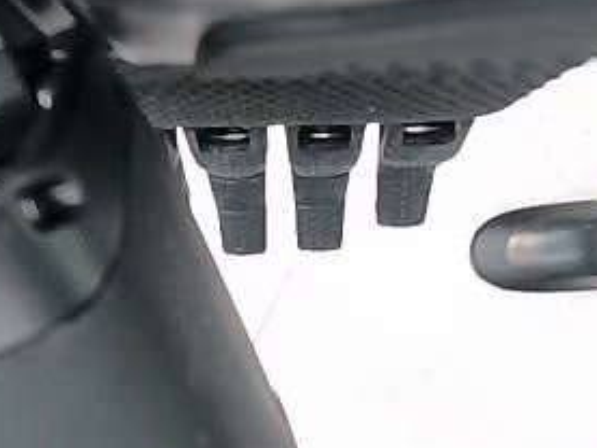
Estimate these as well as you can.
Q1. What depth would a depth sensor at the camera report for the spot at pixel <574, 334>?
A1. It's about 19.7 in away.

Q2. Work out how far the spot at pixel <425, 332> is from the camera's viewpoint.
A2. Approximately 20.6 in.

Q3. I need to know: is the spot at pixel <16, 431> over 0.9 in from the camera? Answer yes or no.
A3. Yes

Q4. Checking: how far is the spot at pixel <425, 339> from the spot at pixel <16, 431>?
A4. Around 19.3 in, point to point.

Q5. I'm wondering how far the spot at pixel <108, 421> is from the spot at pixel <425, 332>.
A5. About 19.0 in, straight-line.

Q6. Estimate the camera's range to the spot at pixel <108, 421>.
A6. That's 2.3 in.

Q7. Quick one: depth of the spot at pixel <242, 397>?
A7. I'd estimate 2.8 in.

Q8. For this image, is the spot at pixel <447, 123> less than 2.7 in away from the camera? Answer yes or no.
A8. No

